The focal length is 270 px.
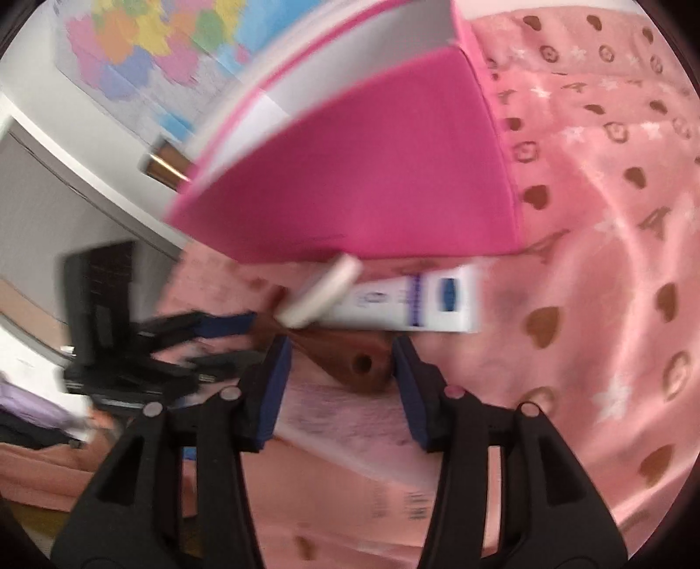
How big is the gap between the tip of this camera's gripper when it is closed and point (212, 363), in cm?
8.0

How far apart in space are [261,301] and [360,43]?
29.5cm

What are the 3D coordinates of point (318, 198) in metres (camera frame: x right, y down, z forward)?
(-0.010, -0.036, 0.124)

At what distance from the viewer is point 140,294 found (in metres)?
1.16

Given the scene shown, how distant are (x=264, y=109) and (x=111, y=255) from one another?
29.0 cm

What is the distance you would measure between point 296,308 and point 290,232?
0.05 m

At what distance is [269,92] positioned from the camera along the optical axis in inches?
12.25

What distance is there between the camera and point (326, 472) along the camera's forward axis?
0.390 feet

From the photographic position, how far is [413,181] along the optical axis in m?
0.09

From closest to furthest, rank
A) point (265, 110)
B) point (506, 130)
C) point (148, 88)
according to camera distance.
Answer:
1. point (506, 130)
2. point (265, 110)
3. point (148, 88)

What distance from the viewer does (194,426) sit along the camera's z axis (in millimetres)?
63

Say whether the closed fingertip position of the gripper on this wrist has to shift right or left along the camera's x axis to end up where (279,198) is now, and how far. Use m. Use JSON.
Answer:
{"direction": "left", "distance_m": 0.032}

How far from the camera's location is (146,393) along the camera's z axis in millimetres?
110

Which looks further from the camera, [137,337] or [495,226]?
[137,337]

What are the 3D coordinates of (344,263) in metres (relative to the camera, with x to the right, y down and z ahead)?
(0.003, -0.006, 0.153)

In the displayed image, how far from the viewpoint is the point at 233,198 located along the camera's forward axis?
0.14m

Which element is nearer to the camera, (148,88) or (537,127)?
(537,127)

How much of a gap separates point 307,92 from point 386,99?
0.32 metres

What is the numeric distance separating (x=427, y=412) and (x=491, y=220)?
79 mm

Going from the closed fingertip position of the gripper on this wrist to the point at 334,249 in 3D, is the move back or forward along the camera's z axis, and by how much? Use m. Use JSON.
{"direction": "forward", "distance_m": 0.049}

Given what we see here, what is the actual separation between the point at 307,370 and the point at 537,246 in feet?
0.49

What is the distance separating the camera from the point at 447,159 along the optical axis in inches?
3.06

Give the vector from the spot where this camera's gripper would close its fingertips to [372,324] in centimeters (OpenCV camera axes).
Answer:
(1.6, -1.1, 0.7)

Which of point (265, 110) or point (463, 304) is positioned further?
point (265, 110)

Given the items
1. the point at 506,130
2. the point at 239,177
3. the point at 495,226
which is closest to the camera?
the point at 495,226

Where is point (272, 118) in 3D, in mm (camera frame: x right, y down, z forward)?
(-96, -223, 332)

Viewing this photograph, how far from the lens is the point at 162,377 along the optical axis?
12.8 cm
